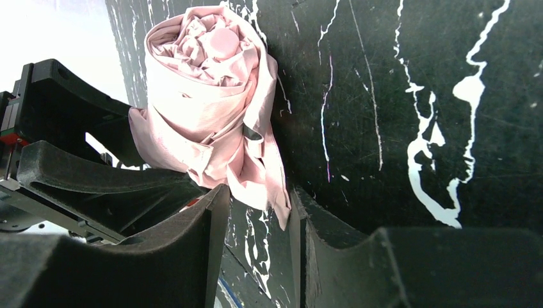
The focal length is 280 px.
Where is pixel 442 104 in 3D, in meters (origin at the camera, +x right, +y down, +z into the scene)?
(0.049, -0.015, 0.079)

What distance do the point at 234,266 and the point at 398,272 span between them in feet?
0.925

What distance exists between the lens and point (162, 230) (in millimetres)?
85

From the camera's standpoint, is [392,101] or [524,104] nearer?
[524,104]

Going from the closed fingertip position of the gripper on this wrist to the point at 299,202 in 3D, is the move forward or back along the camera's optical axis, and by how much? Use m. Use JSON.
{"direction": "back", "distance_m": 0.038}

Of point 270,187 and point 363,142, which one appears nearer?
point 363,142

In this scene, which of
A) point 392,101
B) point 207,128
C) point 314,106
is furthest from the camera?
point 207,128

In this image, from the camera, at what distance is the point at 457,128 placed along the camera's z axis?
0.254 ft

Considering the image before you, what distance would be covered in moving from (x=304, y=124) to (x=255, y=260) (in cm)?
14.1

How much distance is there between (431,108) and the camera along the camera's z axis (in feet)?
0.269

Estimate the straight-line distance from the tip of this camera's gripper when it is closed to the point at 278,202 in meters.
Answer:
0.015

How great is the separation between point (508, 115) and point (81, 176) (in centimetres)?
17.7

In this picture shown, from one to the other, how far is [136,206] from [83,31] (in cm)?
61.4

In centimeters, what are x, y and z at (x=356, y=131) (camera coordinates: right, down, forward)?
(3.3, -1.0, 10.8)

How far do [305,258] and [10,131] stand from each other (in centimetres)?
15.7

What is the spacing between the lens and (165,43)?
0.139 meters

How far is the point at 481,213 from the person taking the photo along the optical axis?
7.7 cm

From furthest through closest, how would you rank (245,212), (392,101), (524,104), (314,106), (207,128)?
(245,212) → (207,128) → (314,106) → (392,101) → (524,104)

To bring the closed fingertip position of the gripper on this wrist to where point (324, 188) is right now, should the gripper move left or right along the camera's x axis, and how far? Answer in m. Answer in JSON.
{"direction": "right", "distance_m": 0.033}

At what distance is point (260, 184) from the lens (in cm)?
15.9

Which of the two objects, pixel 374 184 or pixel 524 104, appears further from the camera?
pixel 374 184

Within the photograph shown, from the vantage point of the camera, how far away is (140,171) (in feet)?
0.580

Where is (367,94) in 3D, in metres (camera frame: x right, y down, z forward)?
(0.034, -0.023, 0.099)

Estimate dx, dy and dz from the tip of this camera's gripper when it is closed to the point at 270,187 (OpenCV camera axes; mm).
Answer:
(7, -1, 5)

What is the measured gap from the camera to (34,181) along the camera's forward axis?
0.418 feet

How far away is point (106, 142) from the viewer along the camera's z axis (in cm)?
20.9

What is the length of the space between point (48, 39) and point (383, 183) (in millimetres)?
749
